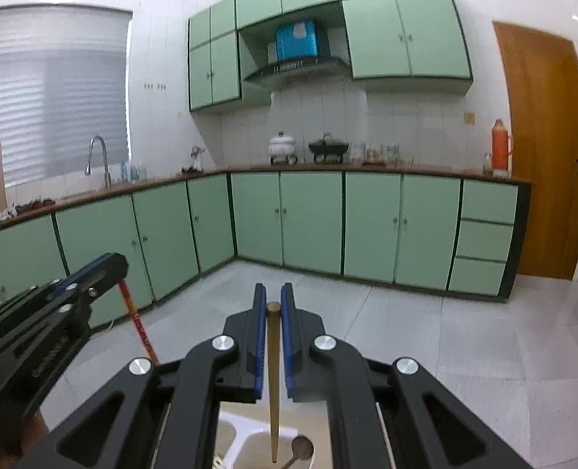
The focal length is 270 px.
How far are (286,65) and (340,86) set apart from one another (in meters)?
0.516

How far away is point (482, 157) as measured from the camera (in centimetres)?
150.6

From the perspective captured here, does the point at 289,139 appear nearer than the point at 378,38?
No

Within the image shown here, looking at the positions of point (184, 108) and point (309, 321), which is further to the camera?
point (184, 108)

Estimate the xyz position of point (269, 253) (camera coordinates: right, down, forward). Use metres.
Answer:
(-0.147, 0.147, 2.054)

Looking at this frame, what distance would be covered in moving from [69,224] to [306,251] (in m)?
1.516

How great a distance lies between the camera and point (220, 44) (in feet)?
5.886

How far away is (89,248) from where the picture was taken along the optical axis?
1.112 meters

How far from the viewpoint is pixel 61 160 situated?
1.255 m

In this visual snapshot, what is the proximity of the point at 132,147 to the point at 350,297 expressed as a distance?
1941mm

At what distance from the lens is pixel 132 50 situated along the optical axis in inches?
59.44

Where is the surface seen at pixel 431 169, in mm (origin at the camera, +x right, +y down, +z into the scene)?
(822, -365, 1344)

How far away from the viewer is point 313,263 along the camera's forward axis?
1880mm

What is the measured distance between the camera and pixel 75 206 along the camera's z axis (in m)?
1.019

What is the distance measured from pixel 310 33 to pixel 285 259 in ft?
5.746

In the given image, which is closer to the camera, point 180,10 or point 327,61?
point 327,61

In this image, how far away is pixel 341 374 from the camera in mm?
66
